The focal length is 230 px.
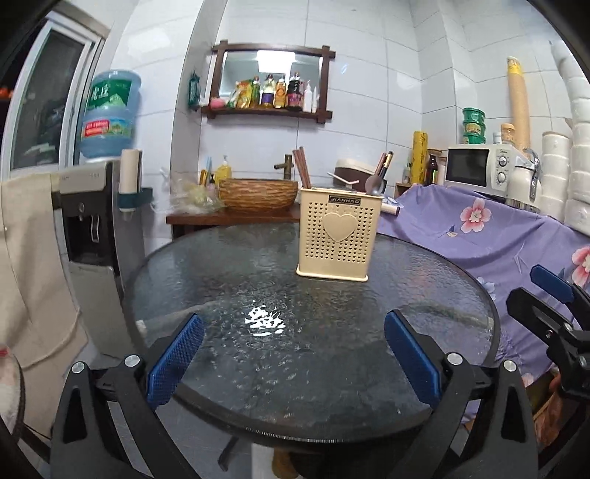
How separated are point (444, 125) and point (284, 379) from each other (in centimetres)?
155.6

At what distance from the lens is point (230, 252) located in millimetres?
508

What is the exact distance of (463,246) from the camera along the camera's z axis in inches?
27.23

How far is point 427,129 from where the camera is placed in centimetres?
120.8

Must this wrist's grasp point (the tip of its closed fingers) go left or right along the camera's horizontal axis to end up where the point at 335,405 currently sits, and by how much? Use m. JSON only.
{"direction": "right", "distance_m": 0.036}

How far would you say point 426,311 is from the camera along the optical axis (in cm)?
30.8

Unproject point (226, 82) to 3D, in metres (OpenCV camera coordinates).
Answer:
(-0.419, -1.025, 1.084)

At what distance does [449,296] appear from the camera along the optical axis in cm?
35.4

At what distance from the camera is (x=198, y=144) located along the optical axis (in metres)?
1.170

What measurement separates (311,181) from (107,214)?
3.638 feet

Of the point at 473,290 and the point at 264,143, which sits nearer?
the point at 473,290

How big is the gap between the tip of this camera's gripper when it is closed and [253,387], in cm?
11.1

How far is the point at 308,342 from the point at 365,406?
0.346 feet

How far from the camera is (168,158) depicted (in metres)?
0.835

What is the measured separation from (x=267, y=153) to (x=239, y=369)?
1.264 metres

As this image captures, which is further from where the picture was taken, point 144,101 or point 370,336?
point 144,101

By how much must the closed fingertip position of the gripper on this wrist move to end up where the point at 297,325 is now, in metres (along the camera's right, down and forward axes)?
(0.004, 0.064, 0.145)

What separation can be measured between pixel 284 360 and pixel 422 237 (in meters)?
0.818

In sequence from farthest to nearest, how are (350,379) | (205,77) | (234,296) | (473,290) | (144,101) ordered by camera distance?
(205,77), (144,101), (473,290), (234,296), (350,379)

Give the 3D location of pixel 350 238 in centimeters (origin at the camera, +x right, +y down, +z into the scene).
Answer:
(9.5, -1.6, 37.9)

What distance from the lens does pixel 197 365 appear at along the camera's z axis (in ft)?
0.632

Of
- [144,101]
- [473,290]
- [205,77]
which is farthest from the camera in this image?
[205,77]

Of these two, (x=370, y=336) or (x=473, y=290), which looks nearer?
(x=370, y=336)

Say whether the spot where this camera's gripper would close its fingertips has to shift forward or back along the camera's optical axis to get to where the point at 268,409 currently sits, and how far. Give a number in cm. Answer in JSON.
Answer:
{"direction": "forward", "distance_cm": 2.4}

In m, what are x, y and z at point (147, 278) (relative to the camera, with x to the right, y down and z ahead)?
(-0.266, 0.056, 0.345)

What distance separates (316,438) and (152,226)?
1080mm

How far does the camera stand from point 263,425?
0.137 meters
